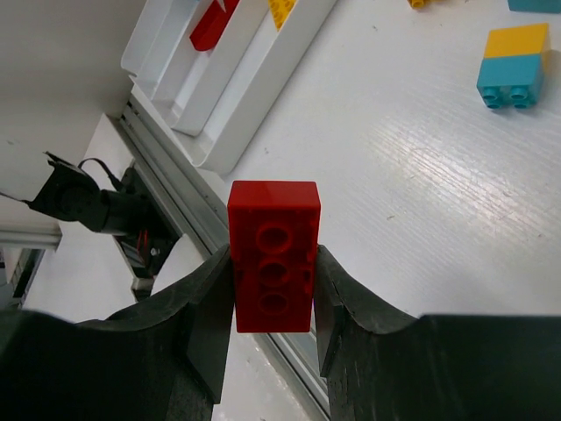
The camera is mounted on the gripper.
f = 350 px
### Approaching the small red lego at 273,215 to sweep it apart from the yellow-and-teal plastic brick at 527,39: come at it from the right or left, in camera terms?
Right.

### Which border of the frame, right or left, lies furthest from the yellow-and-teal plastic brick at 527,39?
Left.

### A caption banner slides in from one edge of the photo. From which edge, bottom or top, must it come to cover the small red lego at 273,215 before the yellow-and-teal plastic brick at 527,39?
Bottom.

